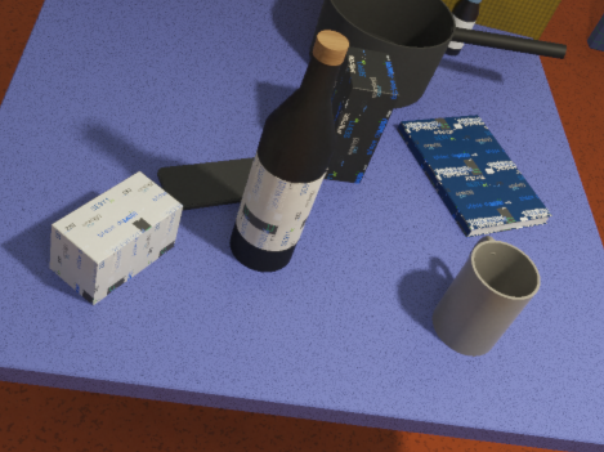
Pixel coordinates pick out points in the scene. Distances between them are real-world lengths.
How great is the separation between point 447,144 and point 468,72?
231 mm

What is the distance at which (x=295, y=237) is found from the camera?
871 mm

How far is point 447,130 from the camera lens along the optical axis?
44.94 inches

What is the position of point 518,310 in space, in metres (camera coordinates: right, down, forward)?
(0.235, 0.092, 0.838)

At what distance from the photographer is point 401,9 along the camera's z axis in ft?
4.08

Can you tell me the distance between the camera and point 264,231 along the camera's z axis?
0.85 m

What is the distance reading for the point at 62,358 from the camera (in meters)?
0.77

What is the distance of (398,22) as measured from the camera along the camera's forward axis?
1.26 metres

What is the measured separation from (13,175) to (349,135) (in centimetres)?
40.0

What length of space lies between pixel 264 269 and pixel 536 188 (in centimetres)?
46.7

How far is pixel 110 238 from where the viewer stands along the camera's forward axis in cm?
78.3

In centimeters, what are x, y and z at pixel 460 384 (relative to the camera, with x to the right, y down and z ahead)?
(17.7, 17.7, 86.7)

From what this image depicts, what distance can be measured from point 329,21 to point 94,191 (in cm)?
43.1

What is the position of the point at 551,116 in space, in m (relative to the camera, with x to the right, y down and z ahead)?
(0.413, -0.181, 1.271)

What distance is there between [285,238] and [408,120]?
392 millimetres

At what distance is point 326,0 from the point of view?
3.691 ft

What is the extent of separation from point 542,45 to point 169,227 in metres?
0.64

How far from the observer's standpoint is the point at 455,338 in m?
0.88
